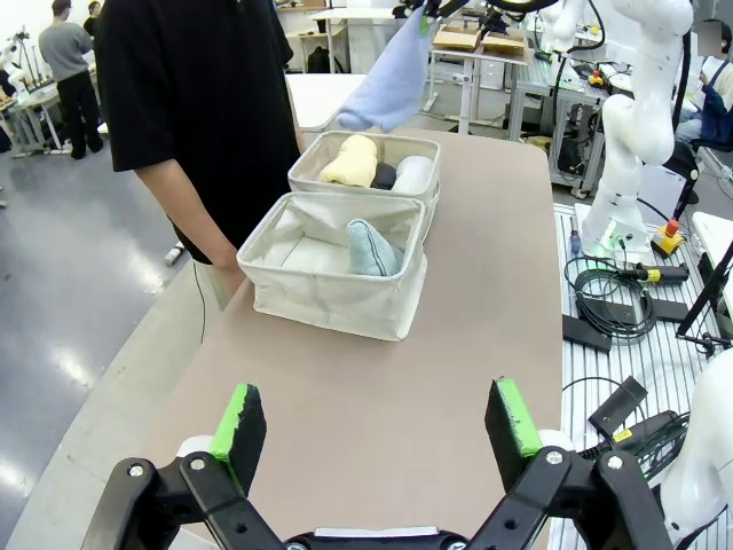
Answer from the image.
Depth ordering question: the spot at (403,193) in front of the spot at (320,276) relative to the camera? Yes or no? no
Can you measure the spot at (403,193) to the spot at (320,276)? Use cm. 23.9 centimetres
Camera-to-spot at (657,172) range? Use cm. 186.8 centimetres
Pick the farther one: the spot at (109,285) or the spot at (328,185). the spot at (109,285)
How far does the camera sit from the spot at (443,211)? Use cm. 91.4 centimetres
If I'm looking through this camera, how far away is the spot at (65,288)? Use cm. 211.8 centimetres
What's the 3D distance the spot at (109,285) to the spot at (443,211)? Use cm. 206.7 centimetres
